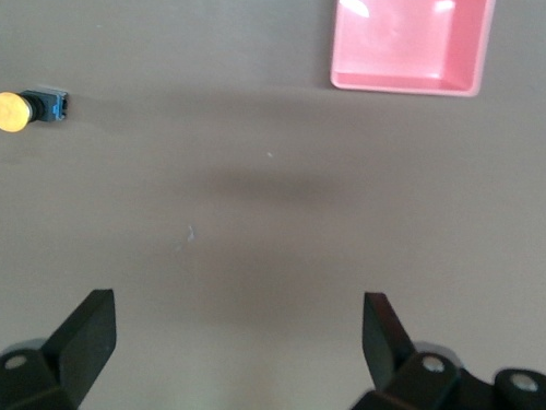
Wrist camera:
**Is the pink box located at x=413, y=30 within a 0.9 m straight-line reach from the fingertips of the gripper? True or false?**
True

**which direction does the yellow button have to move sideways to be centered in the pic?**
Right

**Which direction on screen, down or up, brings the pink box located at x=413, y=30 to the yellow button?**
Down

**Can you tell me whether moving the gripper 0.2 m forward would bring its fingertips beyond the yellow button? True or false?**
False

